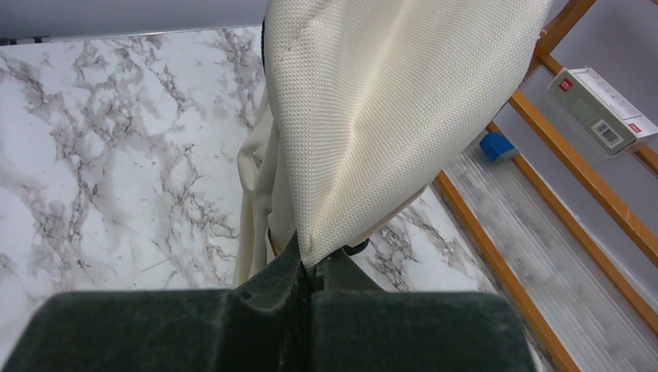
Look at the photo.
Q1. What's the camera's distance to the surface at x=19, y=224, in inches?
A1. 13.5 inches

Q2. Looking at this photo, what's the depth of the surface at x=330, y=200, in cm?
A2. 10.5 centimeters

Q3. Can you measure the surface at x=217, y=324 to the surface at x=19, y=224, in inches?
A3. 17.3 inches

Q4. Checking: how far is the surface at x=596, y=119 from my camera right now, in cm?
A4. 38.5 centimeters

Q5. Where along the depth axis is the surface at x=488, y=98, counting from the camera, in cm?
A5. 10.4 centimeters

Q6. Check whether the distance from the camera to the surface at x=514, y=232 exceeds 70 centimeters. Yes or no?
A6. no

